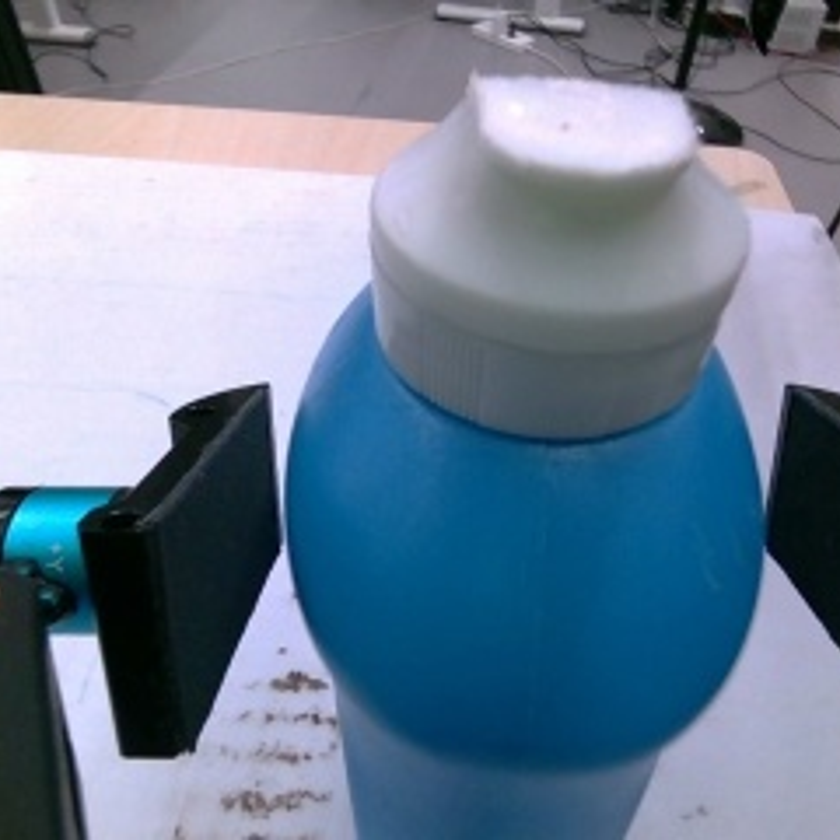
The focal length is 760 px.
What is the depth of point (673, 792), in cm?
21.3
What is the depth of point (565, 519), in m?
0.066
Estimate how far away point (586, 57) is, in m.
2.319
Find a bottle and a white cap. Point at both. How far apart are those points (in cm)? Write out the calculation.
Bottle: pixel (526, 498), depth ≈ 6.6 cm
White cap: pixel (558, 225), depth ≈ 5.3 cm
Gap across the image ≈ 2.0 cm
Depth gap = 6.6 − 5.3 = 1.3 cm
Total distance = √(gap across the image² + depth gap²) = √(2.0² + 1.3²) = 2.4 cm
